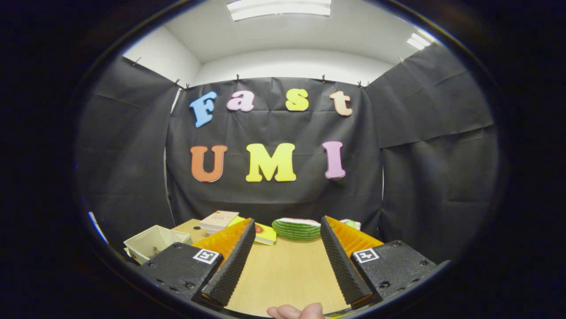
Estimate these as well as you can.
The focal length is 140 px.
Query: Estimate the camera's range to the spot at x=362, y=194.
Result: 37.8 in
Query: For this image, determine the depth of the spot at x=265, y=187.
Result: 39.0 in
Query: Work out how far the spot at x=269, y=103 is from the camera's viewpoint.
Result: 43.3 in
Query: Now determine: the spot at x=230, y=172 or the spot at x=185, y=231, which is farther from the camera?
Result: the spot at x=230, y=172
